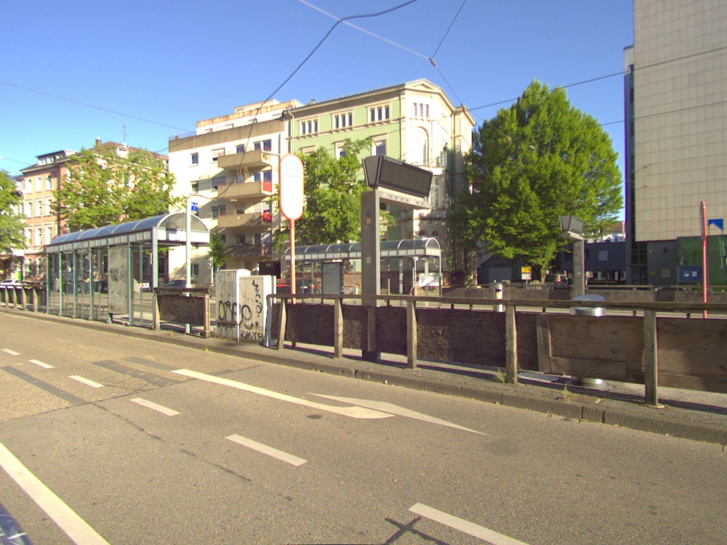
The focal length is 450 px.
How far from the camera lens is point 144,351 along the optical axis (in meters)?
8.99

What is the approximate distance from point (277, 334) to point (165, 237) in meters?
4.99

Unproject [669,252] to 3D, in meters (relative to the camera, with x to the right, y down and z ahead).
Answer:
(21.99, -1.38, 33.96)

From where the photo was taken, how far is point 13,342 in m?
10.2

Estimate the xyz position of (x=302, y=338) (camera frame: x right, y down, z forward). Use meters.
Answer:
(-1.09, 1.14, 8.01)

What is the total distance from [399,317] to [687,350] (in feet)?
11.0

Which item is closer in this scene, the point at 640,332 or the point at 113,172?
the point at 640,332

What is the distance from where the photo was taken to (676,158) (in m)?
33.4

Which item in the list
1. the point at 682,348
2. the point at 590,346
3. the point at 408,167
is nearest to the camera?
the point at 682,348

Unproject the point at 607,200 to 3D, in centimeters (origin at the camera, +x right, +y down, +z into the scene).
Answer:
(1771, -505, 3396)

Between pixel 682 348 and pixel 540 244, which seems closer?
pixel 682 348

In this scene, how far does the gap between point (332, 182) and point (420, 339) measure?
26.6 metres

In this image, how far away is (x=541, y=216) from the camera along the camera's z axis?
29.3m

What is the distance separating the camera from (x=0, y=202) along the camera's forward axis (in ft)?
170

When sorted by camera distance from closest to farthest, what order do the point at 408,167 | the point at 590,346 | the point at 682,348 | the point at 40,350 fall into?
the point at 682,348, the point at 590,346, the point at 408,167, the point at 40,350

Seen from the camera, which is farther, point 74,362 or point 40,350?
point 40,350

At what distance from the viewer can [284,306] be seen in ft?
27.2

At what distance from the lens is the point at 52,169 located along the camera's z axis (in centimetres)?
5517

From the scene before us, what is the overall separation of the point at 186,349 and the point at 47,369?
250 cm

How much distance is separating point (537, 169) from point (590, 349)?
86.2 ft

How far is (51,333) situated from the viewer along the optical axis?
11861 mm

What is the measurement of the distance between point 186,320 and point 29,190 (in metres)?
64.2

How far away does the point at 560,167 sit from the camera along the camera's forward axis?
28.8 meters
